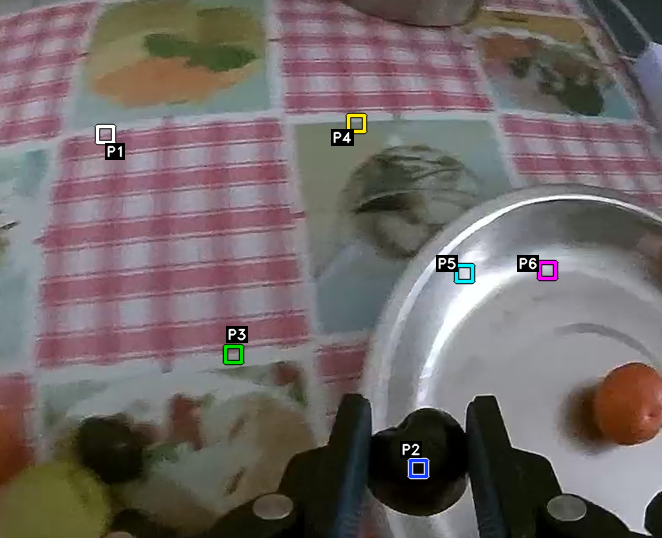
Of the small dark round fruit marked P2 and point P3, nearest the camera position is the small dark round fruit marked P2.
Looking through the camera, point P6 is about 9.4 inches away.
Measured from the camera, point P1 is 9.9 inches away.
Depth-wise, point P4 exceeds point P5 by 2.1 inches.
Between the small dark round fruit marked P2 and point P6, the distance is 6.4 inches.
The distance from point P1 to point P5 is 7.8 inches.
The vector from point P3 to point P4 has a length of 5.5 inches.
